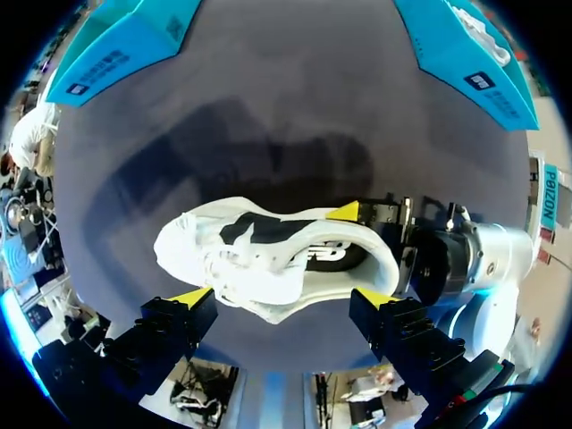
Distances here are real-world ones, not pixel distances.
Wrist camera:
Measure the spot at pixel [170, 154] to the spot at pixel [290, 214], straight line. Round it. Around 20 centimeters
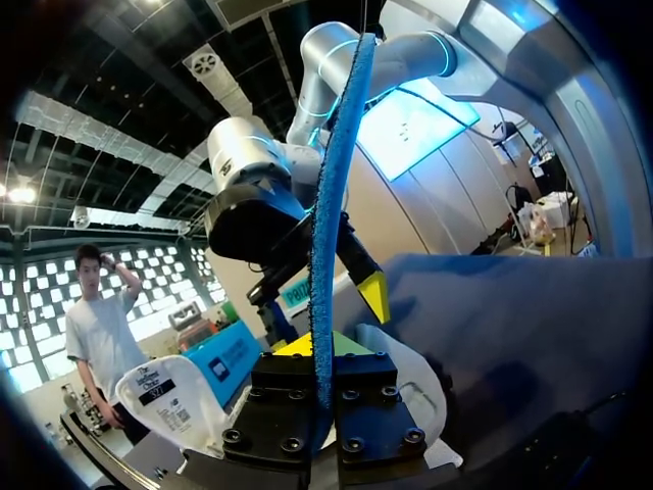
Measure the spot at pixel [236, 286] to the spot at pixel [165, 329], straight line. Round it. Around 442 centimeters
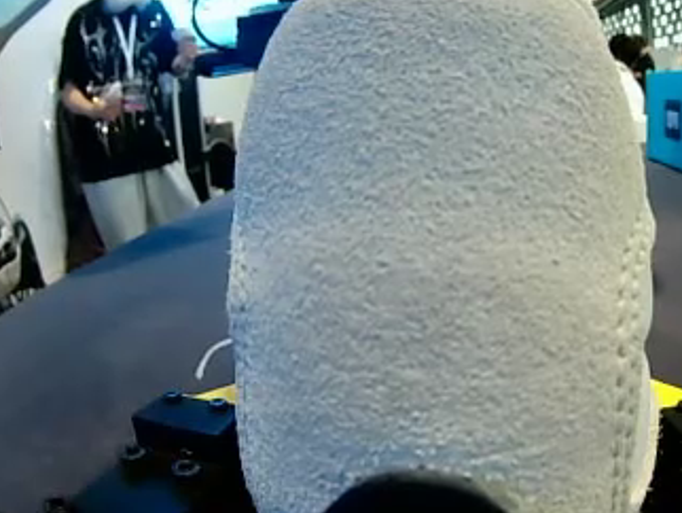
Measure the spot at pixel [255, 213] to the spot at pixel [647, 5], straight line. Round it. Around 733 centimeters
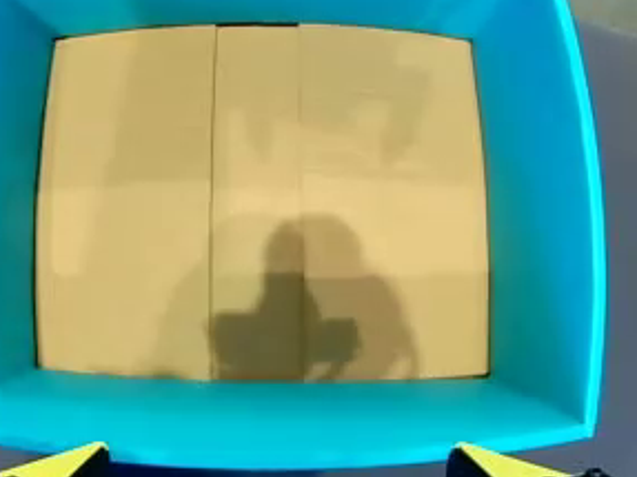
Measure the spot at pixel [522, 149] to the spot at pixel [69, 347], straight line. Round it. Around 36 centimeters
